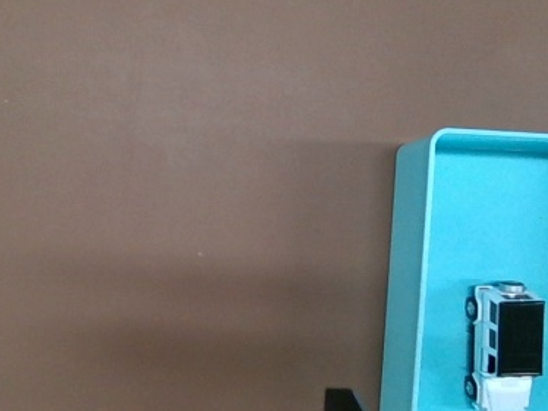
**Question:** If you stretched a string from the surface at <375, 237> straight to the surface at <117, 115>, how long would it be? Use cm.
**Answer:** About 28.1 centimetres

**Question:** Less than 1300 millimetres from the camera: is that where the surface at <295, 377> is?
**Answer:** Yes

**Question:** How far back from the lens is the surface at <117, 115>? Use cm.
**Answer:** About 53.5 centimetres

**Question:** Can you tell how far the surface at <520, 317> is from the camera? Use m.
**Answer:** About 0.549 metres

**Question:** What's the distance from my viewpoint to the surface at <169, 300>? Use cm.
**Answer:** About 55.4 centimetres

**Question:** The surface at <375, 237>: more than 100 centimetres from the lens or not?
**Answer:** No

